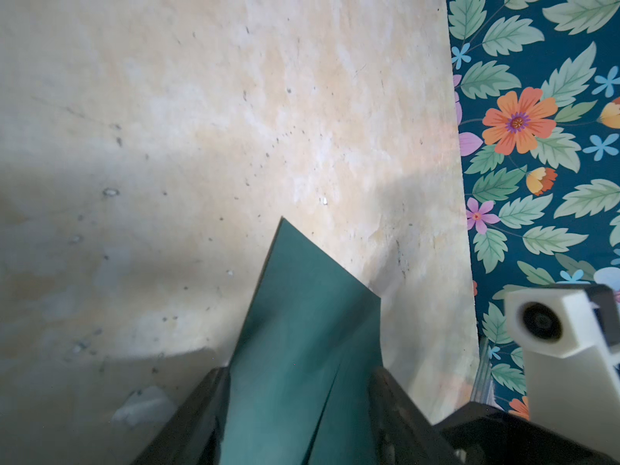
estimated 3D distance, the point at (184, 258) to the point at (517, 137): 51.4 cm
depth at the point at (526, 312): 13.8 cm
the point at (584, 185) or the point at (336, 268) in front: the point at (336, 268)
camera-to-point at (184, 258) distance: 8.5 cm
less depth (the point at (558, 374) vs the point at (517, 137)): the point at (558, 374)
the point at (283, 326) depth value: 11.4 cm
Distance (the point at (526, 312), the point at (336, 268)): 10.1 cm
